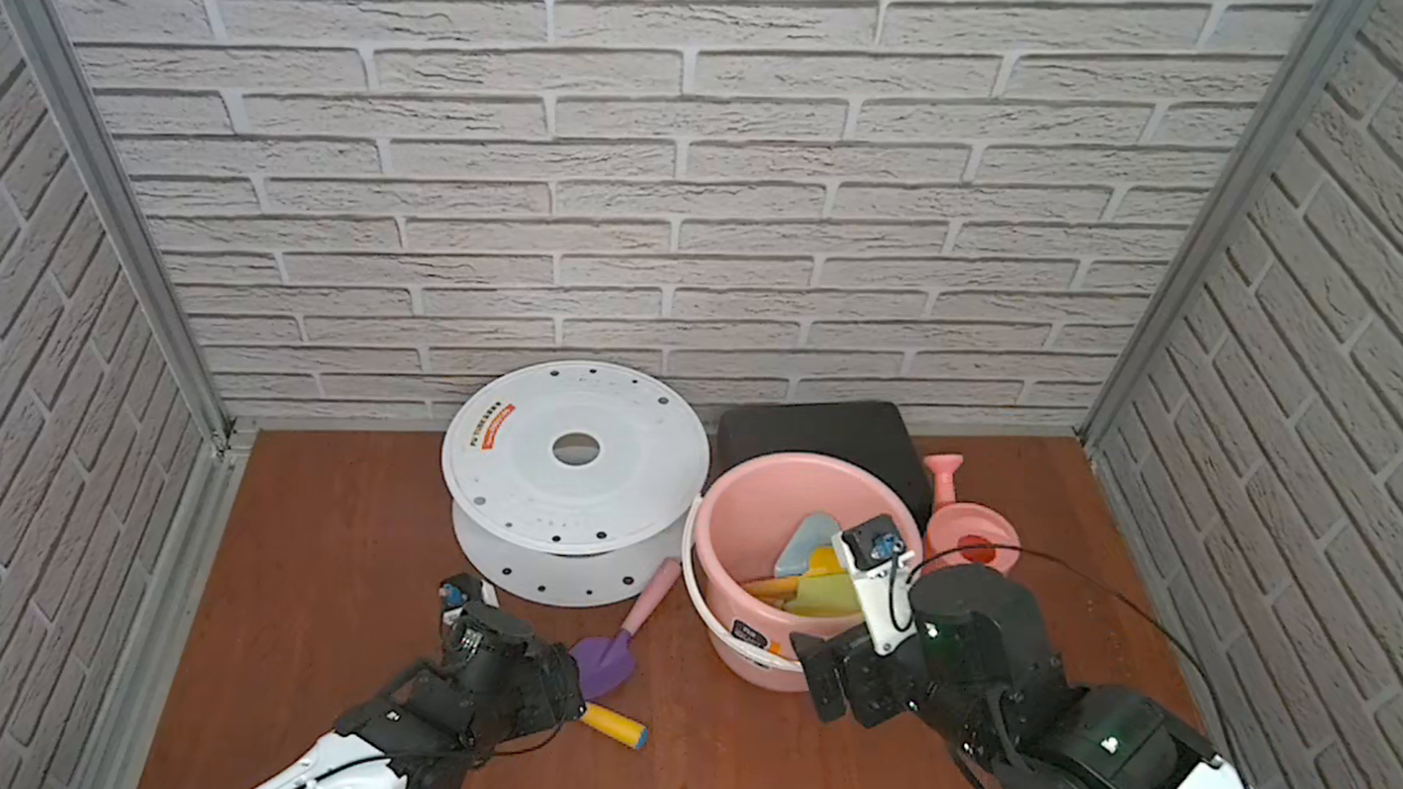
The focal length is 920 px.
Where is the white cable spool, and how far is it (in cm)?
(567, 485), 104.6 cm
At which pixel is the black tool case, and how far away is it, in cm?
(883, 421), 117.7 cm
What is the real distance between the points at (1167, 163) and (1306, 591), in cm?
46.1
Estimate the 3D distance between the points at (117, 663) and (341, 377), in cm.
43.6
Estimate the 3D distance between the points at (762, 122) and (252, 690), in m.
0.80
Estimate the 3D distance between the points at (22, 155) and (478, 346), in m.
0.51
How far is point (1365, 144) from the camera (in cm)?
82.8
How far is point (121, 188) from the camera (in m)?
0.98
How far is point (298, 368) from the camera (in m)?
1.20
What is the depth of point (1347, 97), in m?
0.85
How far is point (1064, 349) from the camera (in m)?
1.16
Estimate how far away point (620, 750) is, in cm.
93.9
